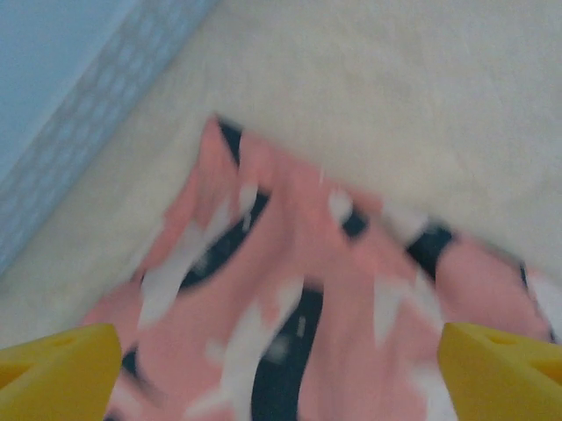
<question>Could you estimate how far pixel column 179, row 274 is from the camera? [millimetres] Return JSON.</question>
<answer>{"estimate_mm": 209}</answer>
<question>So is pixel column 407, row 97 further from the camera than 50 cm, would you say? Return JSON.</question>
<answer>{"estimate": false}</answer>
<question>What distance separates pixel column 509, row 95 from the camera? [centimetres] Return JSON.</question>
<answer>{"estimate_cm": 21.4}</answer>
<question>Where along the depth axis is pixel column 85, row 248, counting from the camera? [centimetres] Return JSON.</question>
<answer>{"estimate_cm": 21.4}</answer>
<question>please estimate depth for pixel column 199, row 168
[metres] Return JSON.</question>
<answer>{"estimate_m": 0.209}</answer>
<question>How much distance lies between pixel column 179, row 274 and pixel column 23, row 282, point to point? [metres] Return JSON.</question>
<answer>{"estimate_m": 0.101}</answer>
